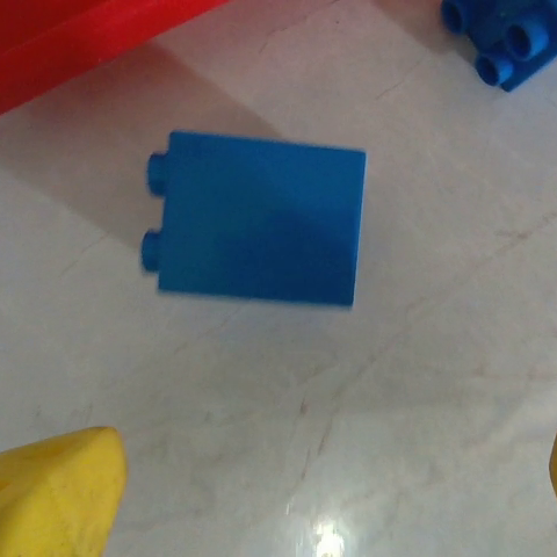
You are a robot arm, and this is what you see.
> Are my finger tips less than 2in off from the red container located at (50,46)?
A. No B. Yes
A.
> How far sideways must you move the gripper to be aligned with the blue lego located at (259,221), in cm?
1.5cm left
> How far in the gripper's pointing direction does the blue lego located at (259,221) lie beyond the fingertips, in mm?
16mm
